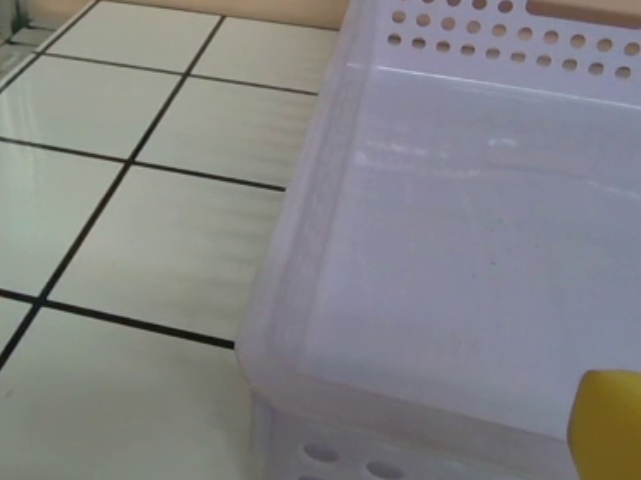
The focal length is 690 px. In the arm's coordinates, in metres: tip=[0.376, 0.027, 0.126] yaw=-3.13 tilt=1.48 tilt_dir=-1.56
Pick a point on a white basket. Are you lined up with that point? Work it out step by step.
White basket: at (531, 202)
Going straight down, the gripper lands: below the image
Offset right in the image ≈ 0.148 m
Offset up in the image ≈ 0.203 m
Image right, in the arm's axes = (cos(yaw), sin(yaw)) = (cos(-3.13), sin(-3.13)) = (-1.000, -0.012)
Image up, in the arm's axes = (-sin(yaw), cos(yaw)) = (0.012, -1.000)
Move = offset right · image right + offset up · image up = 0.148 · (-1.000, -0.012) + 0.203 · (0.012, -1.000) = (-0.146, -0.205) m
Goal = tip + move = (0.376, 0.027) + (-0.146, -0.205) = (0.230, -0.178) m
Distance to move = √((-0.146)² + (-0.205)²) = 0.252 m
Lined up (within 0.02 m)? 0.252 ≥ 0.02, so no
